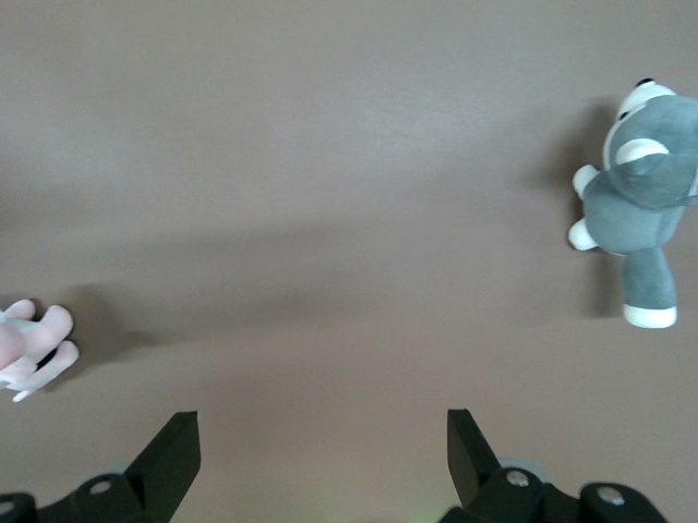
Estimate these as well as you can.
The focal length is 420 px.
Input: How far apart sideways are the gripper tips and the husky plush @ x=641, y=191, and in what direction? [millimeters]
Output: right 315 mm
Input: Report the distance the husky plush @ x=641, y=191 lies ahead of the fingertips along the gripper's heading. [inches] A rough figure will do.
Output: approximately 11 in
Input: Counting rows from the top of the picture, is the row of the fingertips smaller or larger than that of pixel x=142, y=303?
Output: larger
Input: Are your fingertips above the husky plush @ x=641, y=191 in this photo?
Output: no
